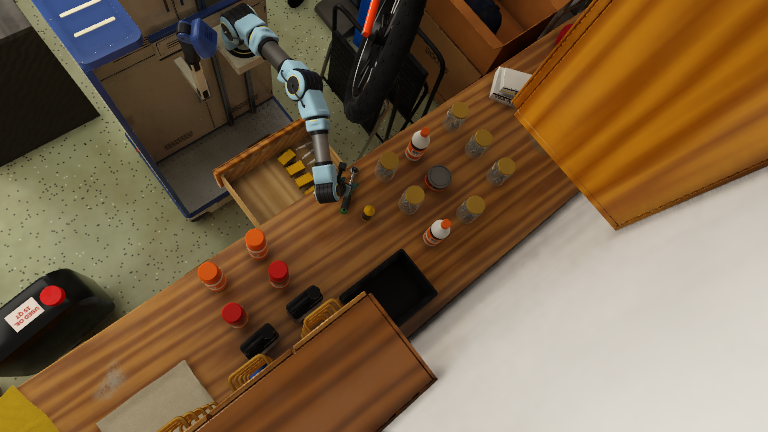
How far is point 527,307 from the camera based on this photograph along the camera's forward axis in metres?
0.879

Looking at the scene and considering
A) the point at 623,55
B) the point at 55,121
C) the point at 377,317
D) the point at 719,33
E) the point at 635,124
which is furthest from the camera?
the point at 55,121

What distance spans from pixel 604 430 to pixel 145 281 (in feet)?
8.298

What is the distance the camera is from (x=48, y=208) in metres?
2.484

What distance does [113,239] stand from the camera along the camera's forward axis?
8.186ft

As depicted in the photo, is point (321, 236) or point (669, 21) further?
point (321, 236)

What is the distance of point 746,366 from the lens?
308 millimetres

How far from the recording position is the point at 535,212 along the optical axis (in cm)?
195.9

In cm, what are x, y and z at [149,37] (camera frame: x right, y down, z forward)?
(-82.6, -62.9, 168.5)

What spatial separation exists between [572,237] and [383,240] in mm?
771

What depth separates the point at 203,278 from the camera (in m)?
1.462

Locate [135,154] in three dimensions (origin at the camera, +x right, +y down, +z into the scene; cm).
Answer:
(-137.6, -34.1, 264.8)

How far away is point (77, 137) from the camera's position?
262.0 cm

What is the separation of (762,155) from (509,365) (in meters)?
0.429

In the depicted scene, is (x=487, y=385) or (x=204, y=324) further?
(x=204, y=324)

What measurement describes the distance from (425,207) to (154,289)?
1518mm

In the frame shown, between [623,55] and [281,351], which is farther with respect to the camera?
[281,351]

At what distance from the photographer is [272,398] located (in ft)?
2.679

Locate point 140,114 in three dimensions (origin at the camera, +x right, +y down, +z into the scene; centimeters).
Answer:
(-104.7, -43.7, 205.7)

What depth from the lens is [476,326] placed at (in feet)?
3.488

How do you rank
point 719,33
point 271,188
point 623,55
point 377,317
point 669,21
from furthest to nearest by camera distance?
1. point 271,188
2. point 377,317
3. point 623,55
4. point 669,21
5. point 719,33

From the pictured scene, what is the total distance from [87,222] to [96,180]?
0.236 meters

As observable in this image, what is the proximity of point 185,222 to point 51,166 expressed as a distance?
76.2 centimetres
